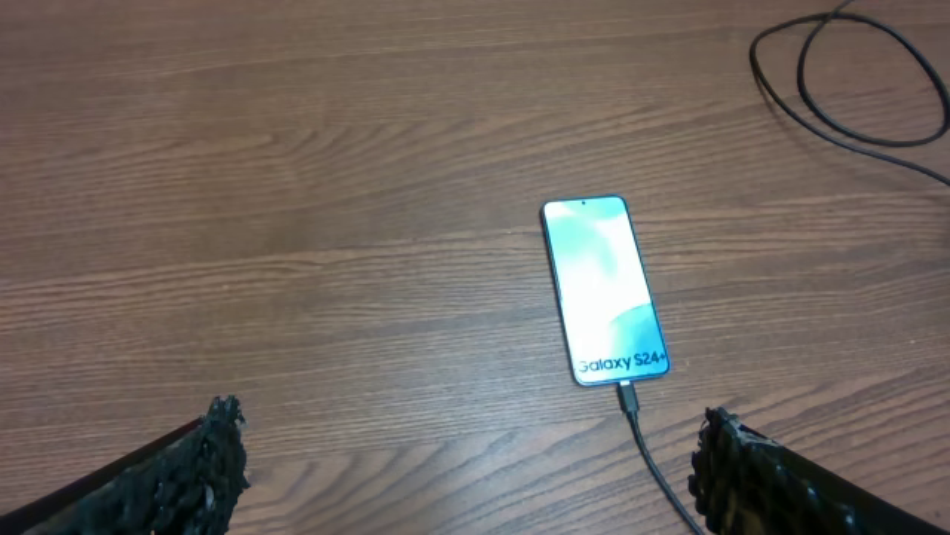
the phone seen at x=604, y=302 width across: 7.4 cm
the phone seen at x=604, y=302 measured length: 15.4 cm
